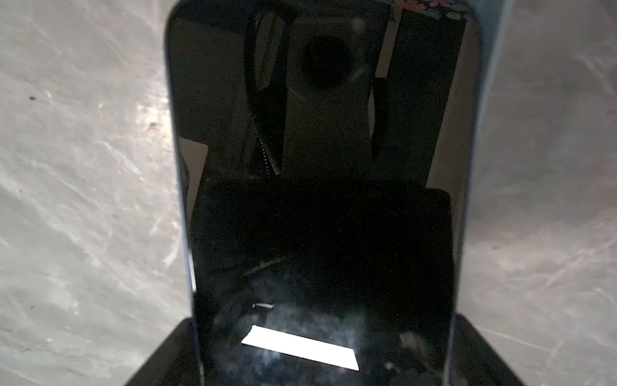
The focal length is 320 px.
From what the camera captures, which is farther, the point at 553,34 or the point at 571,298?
the point at 571,298

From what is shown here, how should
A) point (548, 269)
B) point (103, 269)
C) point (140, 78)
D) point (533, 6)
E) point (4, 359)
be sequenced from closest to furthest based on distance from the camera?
1. point (533, 6)
2. point (140, 78)
3. point (548, 269)
4. point (103, 269)
5. point (4, 359)

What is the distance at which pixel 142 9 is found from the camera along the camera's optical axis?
0.277ft

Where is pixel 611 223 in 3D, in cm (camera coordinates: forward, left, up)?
(10.6, -10.1, -0.9)

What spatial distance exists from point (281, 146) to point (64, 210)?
10.0 cm

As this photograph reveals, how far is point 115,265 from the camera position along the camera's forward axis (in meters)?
0.140

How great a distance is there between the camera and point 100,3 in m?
0.084

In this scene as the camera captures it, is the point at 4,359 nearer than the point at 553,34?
No

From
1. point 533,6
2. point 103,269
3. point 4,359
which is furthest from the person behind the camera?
point 4,359

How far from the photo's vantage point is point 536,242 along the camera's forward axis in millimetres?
113

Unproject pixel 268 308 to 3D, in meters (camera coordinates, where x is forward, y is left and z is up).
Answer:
(0.091, 0.010, -0.028)

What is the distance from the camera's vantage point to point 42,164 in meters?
0.116

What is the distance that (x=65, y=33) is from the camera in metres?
0.090

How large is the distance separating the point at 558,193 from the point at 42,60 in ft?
0.539

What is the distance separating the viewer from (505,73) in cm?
8.4

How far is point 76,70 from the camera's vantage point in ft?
0.314

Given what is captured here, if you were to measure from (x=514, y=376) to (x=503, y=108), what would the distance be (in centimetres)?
6.2

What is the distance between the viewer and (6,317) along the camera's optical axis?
166mm

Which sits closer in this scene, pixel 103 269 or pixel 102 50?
pixel 102 50

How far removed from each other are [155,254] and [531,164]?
13.8cm

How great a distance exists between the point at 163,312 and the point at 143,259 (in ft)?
0.099

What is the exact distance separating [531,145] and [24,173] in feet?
0.560

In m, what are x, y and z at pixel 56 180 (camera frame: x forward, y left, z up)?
(0.119, 0.091, 0.005)
